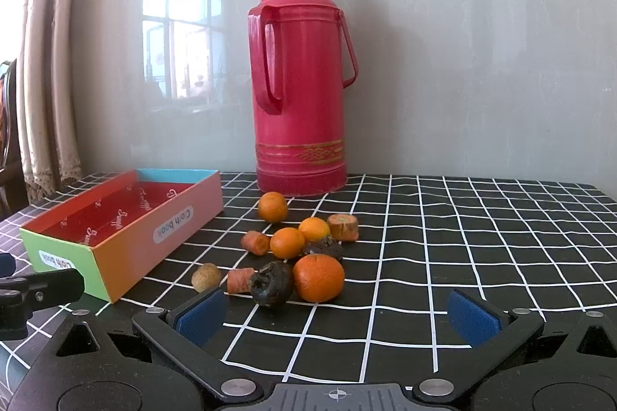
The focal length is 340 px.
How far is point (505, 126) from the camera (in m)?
0.545
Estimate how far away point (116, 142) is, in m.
0.704
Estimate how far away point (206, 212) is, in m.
0.407
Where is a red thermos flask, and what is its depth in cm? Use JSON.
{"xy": [296, 24], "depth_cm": 41.4}
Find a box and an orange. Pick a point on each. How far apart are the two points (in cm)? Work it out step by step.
Box: pixel (108, 223), depth ~ 40.5 cm
Orange: pixel (319, 276), depth ~ 25.5 cm
Offset in the image plane ~ 31.3 cm
Depth offset = 40.5 - 25.5 = 15.0 cm
Total distance = sqrt(offset in the image plane**2 + depth offset**2) = sqrt(31.3**2 + 15.0**2) = 34.7 cm
